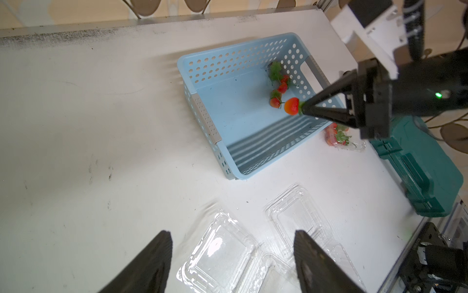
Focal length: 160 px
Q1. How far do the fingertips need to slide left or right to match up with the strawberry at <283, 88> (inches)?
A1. right by 5.0 in

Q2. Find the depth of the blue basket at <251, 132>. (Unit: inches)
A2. ~14.0 in

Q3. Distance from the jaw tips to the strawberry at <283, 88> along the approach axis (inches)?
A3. ~14.5 in

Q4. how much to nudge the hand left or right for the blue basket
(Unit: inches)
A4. right by 1.5 in

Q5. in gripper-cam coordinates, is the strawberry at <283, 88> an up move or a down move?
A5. up

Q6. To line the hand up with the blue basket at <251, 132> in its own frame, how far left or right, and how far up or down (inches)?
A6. right by 1.5 in, then down by 1.9 in

